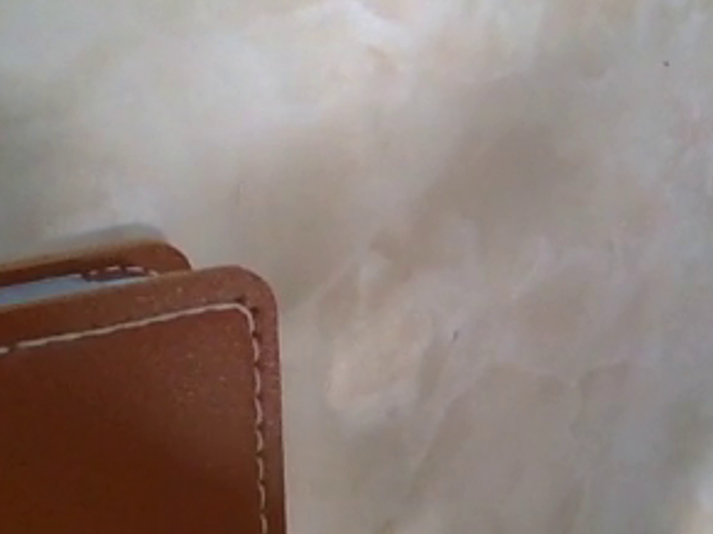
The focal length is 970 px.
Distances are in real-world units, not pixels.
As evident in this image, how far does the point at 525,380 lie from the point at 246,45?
0.081 meters

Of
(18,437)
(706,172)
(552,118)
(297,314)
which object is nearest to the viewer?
(18,437)

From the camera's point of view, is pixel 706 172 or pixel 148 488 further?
pixel 706 172

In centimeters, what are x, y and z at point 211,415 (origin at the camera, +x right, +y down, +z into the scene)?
(-1.3, 1.3, 8.7)

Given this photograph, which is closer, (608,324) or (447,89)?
(447,89)

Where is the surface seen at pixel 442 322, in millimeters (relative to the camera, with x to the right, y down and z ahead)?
(13, 9, 151)

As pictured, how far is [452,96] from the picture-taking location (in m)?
0.147

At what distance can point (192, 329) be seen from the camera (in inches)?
3.32

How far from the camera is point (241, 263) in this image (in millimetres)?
122

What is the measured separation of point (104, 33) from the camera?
0.106 m

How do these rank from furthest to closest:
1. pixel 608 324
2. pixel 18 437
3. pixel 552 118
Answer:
pixel 608 324
pixel 552 118
pixel 18 437

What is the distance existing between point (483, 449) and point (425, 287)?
0.111ft

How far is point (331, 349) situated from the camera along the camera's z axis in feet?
0.443

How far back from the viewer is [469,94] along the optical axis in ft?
0.493

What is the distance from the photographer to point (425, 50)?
14.2 centimetres

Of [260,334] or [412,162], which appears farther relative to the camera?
[412,162]

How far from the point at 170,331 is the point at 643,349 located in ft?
0.449

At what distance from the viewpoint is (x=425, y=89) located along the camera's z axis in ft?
0.470

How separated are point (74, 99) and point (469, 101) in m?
0.066

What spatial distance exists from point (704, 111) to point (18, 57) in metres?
0.149

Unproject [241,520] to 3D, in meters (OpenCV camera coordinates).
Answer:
(-0.011, 0.024, 0.090)

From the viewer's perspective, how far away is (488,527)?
0.167 meters

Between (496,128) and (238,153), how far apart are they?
5.1cm
